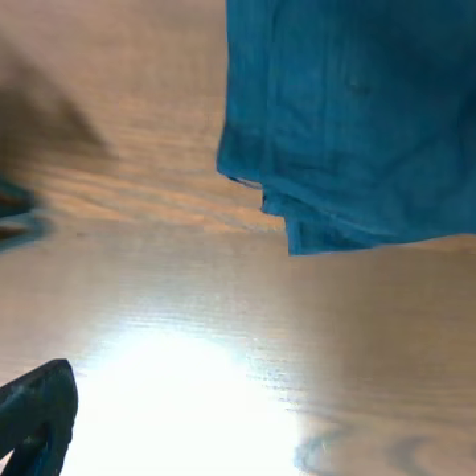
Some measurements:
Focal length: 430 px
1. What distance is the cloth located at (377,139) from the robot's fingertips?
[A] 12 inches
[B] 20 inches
A
